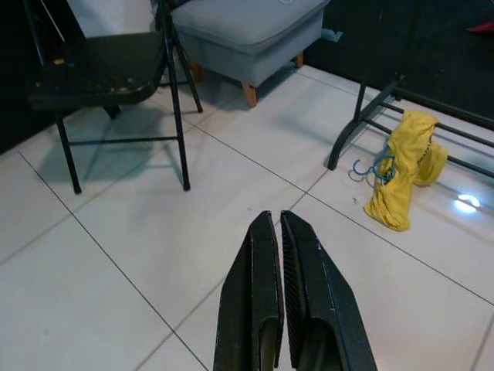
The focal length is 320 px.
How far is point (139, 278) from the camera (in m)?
0.872
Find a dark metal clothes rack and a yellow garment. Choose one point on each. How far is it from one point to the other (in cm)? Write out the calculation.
Dark metal clothes rack: pixel (384, 93), depth ~ 107.1 cm
Yellow garment: pixel (419, 160), depth ~ 92.1 cm
Gap across the image ~ 24.2 cm
Depth gap = 107.1 - 92.1 = 15.0 cm
Total distance = sqrt(gap across the image**2 + depth gap**2) = sqrt(24.2**2 + 15.0**2) = 28.5 cm
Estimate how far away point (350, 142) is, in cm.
112.7
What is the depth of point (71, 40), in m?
1.000
